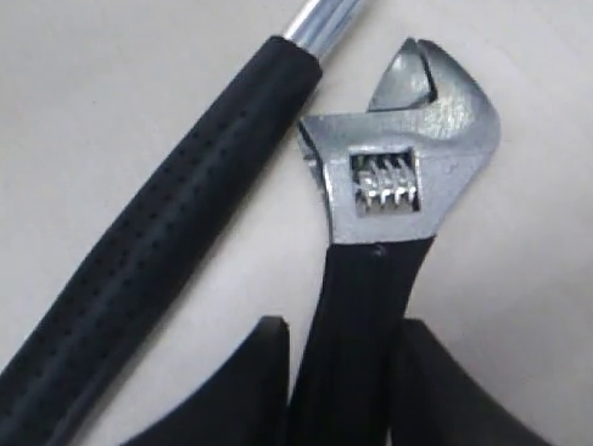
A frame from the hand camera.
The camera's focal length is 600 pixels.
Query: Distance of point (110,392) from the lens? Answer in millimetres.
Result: Approximately 154 millimetres.
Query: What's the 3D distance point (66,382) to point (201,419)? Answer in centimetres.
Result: About 7.7 centimetres apart.
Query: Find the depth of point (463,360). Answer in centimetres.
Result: Its depth is about 15.0 centimetres.
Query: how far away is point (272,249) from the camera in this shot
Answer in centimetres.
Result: Depth: 15.6 centimetres.
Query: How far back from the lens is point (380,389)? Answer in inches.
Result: Point (380,389) sits about 4.7 inches away.
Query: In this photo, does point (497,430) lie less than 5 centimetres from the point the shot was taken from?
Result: No
